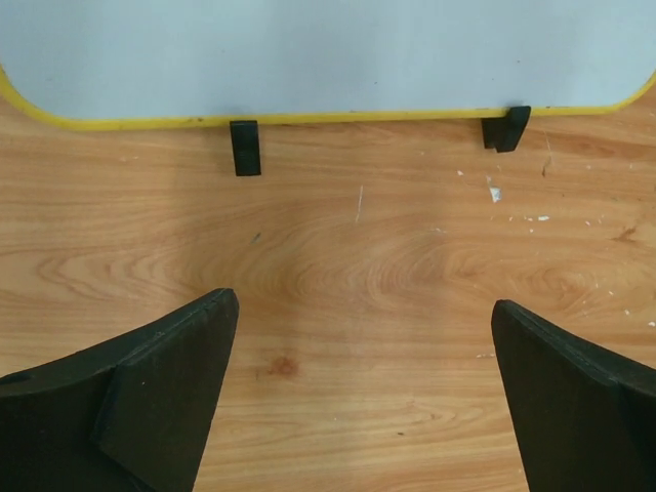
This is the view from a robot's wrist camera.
[INFO] 3D dist the point at (91, 95) to the point at (439, 84): 6.5 inches
[INFO] the point at (439, 84) camera distance: 9.0 inches
[INFO] depth order the point at (564, 255) vs the point at (118, 367) - farther: the point at (564, 255)
[INFO] est. distance the point at (585, 132) to the point at (564, 255): 3.5 inches
[INFO] Euclidean distance the point at (118, 367) to the point at (590, 98): 11.4 inches
[INFO] range to the point at (590, 98): 10.3 inches
[INFO] more remote of the point at (91, 95) and the point at (585, 132): the point at (585, 132)
